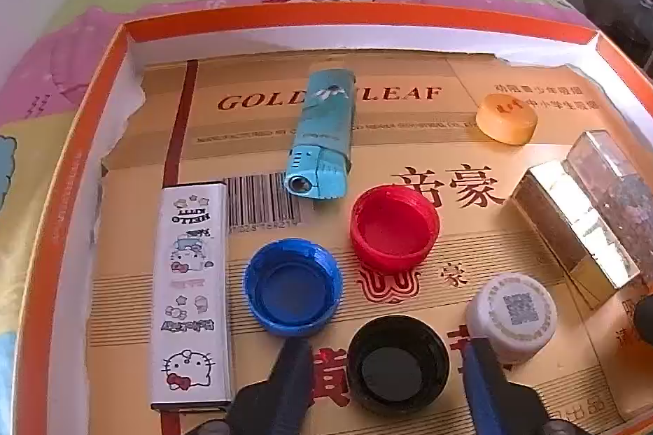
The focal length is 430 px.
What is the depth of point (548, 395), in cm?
13.2
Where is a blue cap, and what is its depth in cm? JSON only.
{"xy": [292, 282], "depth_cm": 13.4}
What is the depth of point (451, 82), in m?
0.23
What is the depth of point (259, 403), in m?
0.09
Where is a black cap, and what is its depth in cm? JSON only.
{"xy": [397, 358], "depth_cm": 12.8}
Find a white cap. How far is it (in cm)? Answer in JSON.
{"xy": [513, 311], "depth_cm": 13.4}
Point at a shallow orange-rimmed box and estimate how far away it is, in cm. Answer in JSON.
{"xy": [50, 396], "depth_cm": 8.8}
